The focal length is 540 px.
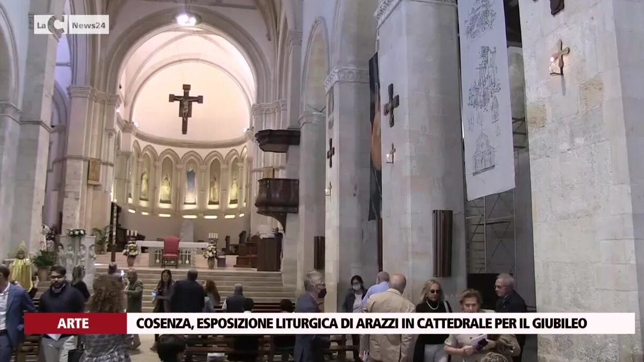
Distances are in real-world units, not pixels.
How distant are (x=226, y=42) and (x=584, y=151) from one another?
78.9 feet

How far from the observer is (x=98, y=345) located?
12.0 ft

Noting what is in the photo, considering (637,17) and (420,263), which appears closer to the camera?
(637,17)

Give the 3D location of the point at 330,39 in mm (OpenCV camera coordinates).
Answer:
(183, -2971, 11408)

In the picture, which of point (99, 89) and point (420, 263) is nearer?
point (420, 263)

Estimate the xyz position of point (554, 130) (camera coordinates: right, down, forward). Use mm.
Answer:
(1816, -396, 4242)

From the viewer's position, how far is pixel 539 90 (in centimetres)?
443

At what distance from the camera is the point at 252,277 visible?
15033 millimetres

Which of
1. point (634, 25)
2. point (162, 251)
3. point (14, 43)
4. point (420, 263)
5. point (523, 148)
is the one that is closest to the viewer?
point (634, 25)

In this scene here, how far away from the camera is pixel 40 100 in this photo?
12960mm

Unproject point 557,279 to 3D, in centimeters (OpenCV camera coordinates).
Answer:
(179, 75, 412)

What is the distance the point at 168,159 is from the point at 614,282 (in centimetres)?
2940

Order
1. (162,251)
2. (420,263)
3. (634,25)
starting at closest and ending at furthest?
(634,25) → (420,263) → (162,251)

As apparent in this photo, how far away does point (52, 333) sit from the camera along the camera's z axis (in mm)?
4502

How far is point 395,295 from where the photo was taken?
4421 mm

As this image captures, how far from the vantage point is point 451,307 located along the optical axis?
6739mm

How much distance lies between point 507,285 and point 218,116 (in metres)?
27.7

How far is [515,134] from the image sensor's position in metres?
10.1

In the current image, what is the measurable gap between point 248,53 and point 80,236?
1221 centimetres

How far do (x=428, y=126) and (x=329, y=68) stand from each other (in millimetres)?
4727

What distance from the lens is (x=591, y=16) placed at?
3.92 m

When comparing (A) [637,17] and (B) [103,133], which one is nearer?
(A) [637,17]

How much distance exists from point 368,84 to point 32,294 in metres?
6.85
